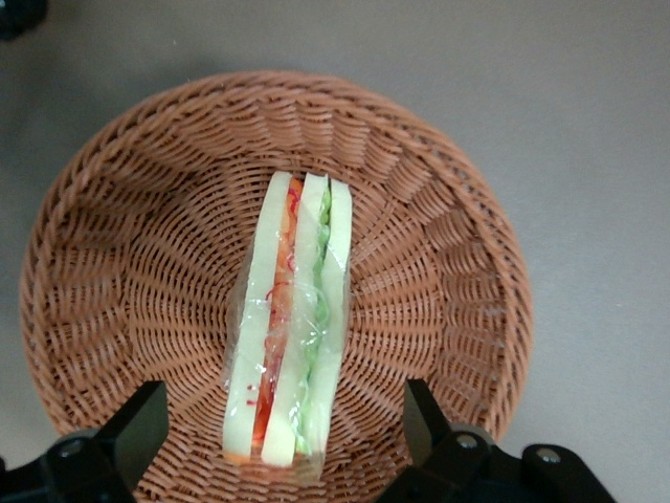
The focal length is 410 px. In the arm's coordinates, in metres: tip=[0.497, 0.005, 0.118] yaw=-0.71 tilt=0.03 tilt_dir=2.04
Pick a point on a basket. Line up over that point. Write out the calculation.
Basket: pixel (440, 263)
Where the gripper would land: (313, 357)
Gap right in the image ≈ 0.076 m
Gap up in the image ≈ 0.031 m
Image right, in the arm's axes = (cos(yaw), sin(yaw)) = (cos(-0.71), sin(-0.71)) = (0.758, -0.652)
Image up, in the arm's axes = (-sin(yaw), cos(yaw)) = (0.652, 0.758)
Move = gap right × image right + gap up × image up = 0.076 × (0.758, -0.652) + 0.031 × (0.652, 0.758) = (0.078, -0.026) m
Goal = tip + move = (0.497, 0.005) + (0.078, -0.026) = (0.575, -0.021) m
Distance to move = √(0.078² + (-0.026)²) = 0.082 m
Already lined up (within 0.02 m)? 0.082 ≥ 0.02, so no
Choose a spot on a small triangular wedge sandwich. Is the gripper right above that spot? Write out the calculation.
Small triangular wedge sandwich: pixel (288, 325)
Where the gripper would land: (313, 357)
Gap right in the image ≈ -0.013 m
Gap up in the image ≈ 0.015 m
Image right, in the arm's axes = (cos(yaw), sin(yaw)) = (cos(-0.71), sin(-0.71)) = (0.758, -0.652)
Image up, in the arm's axes = (-sin(yaw), cos(yaw)) = (0.652, 0.758)
Move = gap right × image right + gap up × image up = -0.013 × (0.758, -0.652) + 0.015 × (0.652, 0.758) = (0.000, 0.020) m
Goal = tip + move = (0.497, 0.005) + (0.000, 0.020) = (0.497, 0.025) m
Distance to move = √(0.000² + 0.020²) = 0.02000 m
Lined up (within 0.02 m)? 0.02000 ≥ 0.02, so no
